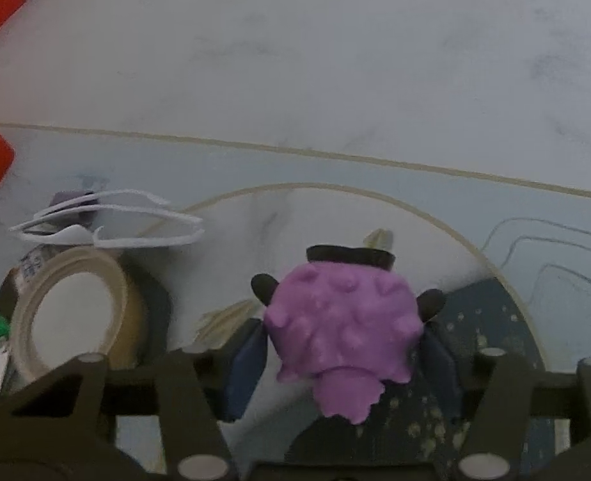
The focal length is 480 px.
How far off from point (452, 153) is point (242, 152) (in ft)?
0.385

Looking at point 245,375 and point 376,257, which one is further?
point 376,257

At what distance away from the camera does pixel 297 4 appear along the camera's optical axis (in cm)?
34.9

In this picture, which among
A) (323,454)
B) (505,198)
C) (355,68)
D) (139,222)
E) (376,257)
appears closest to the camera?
(376,257)

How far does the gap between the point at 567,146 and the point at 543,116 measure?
0.079 ft

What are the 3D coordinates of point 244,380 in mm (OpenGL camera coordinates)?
(-12, -33, -109)

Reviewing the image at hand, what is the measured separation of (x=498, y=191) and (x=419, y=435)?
4.69 inches

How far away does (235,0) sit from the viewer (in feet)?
1.245

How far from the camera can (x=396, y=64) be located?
27.8cm

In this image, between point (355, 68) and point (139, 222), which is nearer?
point (139, 222)

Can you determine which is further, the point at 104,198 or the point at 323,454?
the point at 104,198

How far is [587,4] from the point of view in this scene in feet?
0.885

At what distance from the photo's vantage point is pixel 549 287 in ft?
0.591

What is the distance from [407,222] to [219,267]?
0.305ft

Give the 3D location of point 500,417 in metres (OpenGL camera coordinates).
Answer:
(0.032, -0.029, -0.067)

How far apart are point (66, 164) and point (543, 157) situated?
1.018 ft

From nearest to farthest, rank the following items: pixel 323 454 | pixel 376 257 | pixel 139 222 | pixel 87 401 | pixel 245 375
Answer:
pixel 87 401
pixel 245 375
pixel 376 257
pixel 323 454
pixel 139 222

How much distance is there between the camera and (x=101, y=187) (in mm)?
290

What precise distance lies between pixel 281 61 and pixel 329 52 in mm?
33

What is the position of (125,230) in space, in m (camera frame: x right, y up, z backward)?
(-0.099, 0.005, -0.263)

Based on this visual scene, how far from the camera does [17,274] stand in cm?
24.7

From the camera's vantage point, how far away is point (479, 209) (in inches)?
8.26

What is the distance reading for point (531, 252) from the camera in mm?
191
